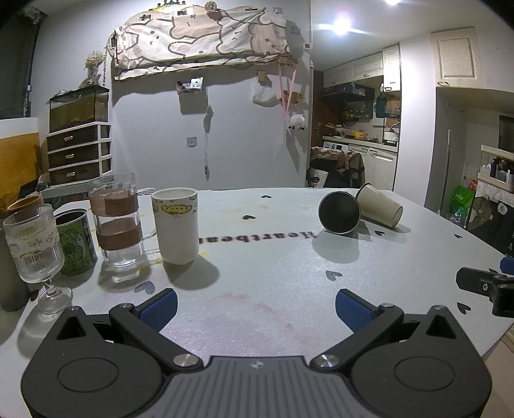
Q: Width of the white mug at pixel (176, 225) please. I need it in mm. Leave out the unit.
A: 60
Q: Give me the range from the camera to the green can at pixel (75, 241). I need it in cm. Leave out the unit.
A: 28.0
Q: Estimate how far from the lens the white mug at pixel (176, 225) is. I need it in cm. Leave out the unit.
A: 30.4
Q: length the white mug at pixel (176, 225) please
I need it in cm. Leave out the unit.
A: 11.2
